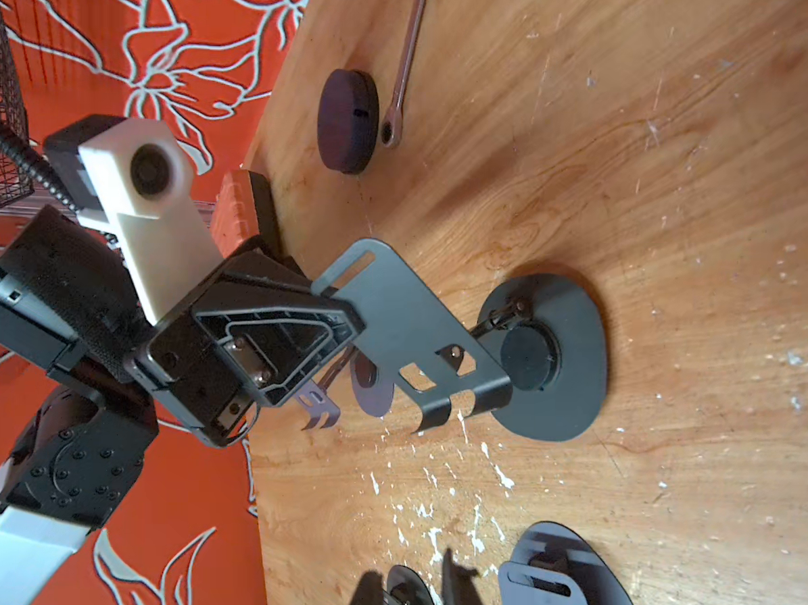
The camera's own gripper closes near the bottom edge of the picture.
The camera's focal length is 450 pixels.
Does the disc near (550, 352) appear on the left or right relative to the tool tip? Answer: Right.
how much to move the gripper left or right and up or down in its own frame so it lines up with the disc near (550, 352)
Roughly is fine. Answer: Right: 7cm / down: 3cm.
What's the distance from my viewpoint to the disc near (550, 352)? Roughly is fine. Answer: 24cm.
